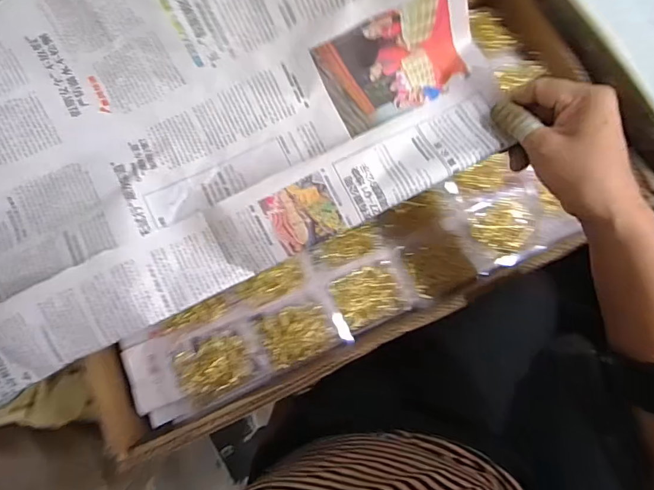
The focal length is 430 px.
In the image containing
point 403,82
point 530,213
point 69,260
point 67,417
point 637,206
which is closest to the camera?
point 637,206

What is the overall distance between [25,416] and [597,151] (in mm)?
668

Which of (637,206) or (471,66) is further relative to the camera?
(471,66)

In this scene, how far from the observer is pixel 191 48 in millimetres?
342

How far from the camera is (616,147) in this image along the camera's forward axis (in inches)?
11.81

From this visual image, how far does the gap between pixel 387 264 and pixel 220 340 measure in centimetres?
18.6

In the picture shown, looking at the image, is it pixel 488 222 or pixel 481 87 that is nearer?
pixel 481 87

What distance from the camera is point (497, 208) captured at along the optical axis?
0.47 metres

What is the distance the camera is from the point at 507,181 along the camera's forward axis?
48.0 centimetres

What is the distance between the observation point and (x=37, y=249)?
0.34 metres

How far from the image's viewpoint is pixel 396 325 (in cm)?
41.8

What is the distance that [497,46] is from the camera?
19.97 inches

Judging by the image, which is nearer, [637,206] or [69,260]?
[637,206]

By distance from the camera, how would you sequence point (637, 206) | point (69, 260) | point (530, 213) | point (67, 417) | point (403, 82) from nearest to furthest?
point (637, 206)
point (69, 260)
point (403, 82)
point (530, 213)
point (67, 417)

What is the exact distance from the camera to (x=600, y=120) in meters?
0.30

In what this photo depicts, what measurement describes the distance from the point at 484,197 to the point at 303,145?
8.82 inches

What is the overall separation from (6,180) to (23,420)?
13.98 inches

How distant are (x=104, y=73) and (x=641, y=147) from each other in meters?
0.52

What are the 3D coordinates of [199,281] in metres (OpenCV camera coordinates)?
(-0.107, 0.030, 0.351)

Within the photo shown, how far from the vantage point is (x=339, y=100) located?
0.37 metres

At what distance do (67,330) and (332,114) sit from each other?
28.1cm

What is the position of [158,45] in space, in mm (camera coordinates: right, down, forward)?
(-141, -167, 340)

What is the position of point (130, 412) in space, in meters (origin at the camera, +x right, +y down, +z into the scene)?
(-0.193, 0.163, 0.411)
